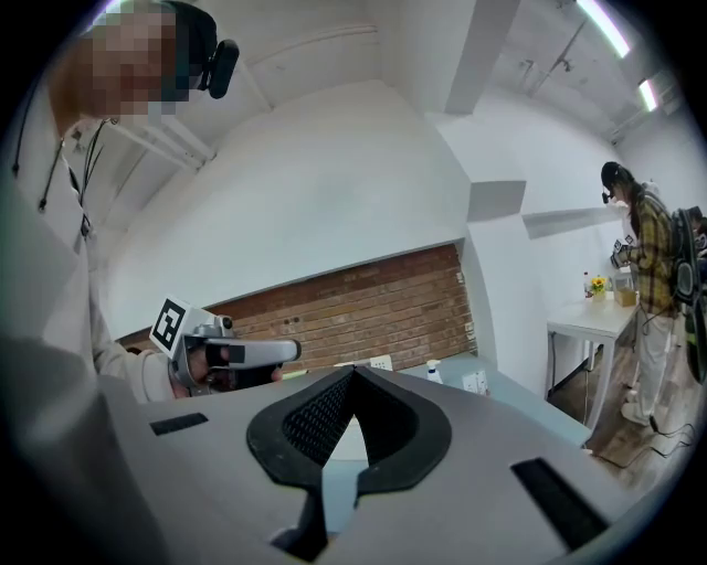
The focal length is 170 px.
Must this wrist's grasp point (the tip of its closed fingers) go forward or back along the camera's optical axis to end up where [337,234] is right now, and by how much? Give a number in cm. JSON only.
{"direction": "forward", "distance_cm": 75.7}

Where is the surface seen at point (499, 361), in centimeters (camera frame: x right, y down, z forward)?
(78.2, 40.3, 67.2)

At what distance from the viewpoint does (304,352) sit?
3.289 ft

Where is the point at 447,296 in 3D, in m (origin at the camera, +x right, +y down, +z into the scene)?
(0.566, 0.062, 0.916)

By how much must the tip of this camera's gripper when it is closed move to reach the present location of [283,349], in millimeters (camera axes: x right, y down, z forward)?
(-70, 17, 64)

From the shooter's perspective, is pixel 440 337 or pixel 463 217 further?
pixel 440 337

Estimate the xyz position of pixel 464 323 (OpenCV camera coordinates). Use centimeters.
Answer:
(67.9, 23.1, 89.4)

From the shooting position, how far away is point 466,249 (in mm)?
807

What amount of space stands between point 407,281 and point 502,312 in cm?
54.8

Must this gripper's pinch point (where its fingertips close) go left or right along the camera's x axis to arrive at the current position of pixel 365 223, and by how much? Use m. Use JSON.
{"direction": "right", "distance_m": 0.071}

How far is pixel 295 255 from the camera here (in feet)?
2.903

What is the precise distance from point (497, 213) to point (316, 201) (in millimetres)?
1017

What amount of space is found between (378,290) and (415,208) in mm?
511

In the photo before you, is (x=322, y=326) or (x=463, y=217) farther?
(x=322, y=326)

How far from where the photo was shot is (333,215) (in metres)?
0.872

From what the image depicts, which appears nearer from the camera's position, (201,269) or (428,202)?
(428,202)

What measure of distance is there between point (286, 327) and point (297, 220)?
2.195 ft

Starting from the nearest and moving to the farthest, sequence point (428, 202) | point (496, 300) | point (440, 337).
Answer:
point (496, 300) < point (428, 202) < point (440, 337)

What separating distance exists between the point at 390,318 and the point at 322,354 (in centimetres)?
47.9

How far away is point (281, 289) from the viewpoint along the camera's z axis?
3.404 ft

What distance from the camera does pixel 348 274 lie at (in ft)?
3.250

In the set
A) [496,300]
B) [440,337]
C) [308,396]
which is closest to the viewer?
[308,396]

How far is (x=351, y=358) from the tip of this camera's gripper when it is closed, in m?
0.942

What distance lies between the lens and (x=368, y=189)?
859 millimetres

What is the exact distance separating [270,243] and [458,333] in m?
1.256

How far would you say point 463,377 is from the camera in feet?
1.554

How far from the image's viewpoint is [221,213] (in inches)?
38.22
